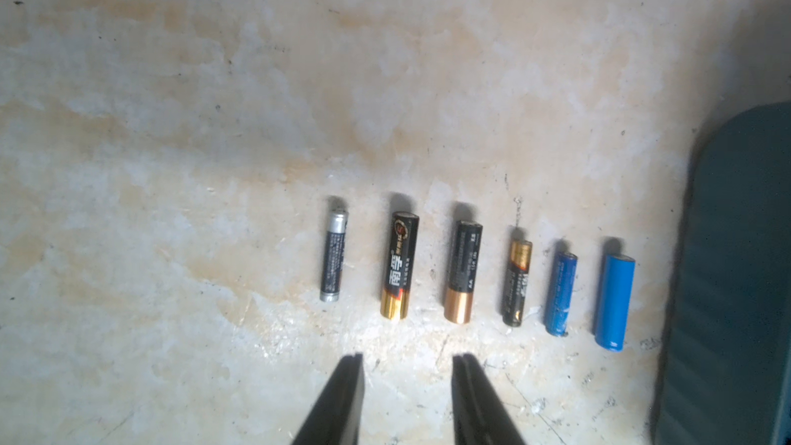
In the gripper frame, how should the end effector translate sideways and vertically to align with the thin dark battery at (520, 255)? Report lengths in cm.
The in-plane displacement from the gripper axis to the thin dark battery at (520, 255) amounts to 5.3 cm right and 2.4 cm down.
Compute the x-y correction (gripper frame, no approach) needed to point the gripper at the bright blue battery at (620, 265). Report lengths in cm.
The gripper should go 10.9 cm right and 3.2 cm down.
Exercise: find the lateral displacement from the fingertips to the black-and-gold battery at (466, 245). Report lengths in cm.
Should be 2.4 cm right.
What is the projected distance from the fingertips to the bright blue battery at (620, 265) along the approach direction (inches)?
The bright blue battery at (620, 265): 3.1 in.
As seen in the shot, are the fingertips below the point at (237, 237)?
Yes.
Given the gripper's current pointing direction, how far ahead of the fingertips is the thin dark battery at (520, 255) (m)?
Close to 0.077 m.
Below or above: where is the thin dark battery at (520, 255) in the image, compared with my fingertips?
The thin dark battery at (520, 255) appears above the fingertips in the image.
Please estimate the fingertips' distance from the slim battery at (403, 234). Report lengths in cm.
7.1 cm away.
